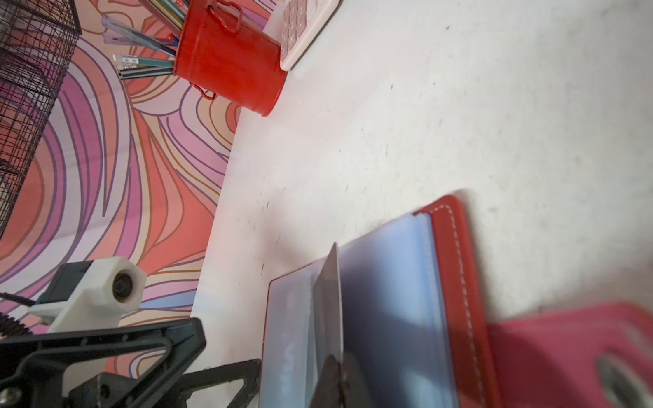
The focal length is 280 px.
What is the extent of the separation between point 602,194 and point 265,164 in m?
0.30

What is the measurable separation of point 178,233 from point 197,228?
0.04 m

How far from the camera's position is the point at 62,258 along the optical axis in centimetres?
47.6

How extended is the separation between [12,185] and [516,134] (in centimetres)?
64.5

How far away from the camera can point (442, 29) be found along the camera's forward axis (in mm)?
130

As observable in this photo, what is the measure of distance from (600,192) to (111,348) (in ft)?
0.60

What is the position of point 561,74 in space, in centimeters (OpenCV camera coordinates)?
(7.0, -3.6, 8.0)

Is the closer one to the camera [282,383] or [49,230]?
[282,383]

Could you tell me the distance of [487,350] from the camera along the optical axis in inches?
2.96

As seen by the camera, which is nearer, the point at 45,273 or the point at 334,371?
the point at 334,371

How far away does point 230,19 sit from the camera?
12.60 inches

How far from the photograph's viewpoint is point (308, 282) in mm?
158

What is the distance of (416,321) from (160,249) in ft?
1.87

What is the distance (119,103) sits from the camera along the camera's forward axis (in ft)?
1.78

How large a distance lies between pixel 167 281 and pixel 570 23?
622 mm

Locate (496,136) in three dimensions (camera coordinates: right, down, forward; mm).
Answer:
(58, -22, 92)

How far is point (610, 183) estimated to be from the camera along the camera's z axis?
0.06 m

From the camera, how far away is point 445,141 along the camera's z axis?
0.11 m

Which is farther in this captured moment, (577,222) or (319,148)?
(319,148)

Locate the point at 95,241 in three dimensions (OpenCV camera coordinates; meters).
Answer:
(-0.400, 0.062, 0.499)

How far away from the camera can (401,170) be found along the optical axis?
0.13 meters

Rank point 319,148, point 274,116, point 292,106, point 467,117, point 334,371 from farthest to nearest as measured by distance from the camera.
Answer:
point 274,116 > point 292,106 > point 319,148 > point 467,117 > point 334,371

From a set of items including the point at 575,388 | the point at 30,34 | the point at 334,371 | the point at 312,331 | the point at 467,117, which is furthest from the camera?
the point at 30,34
